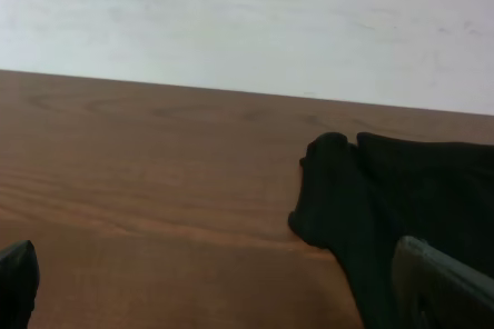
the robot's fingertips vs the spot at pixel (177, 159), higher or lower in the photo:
Lower
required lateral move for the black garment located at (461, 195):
Right
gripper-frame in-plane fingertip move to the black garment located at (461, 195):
Right by 10.4 inches, down by 5.7 inches
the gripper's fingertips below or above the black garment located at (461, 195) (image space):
Below
